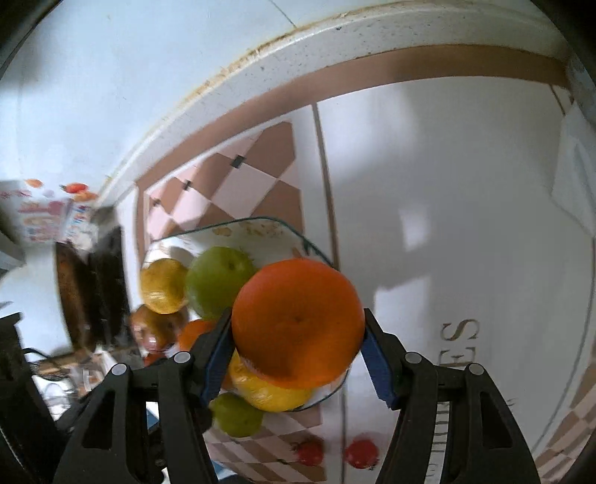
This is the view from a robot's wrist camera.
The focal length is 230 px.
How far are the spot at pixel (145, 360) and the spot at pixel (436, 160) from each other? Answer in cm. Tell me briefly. Just about 40.7 cm.
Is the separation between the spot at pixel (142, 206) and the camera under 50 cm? Yes
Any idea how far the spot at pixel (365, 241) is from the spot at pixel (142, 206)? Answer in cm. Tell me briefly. Approximately 34.0 cm.
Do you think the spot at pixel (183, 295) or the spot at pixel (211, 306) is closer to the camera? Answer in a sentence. The closer one is the spot at pixel (211, 306).
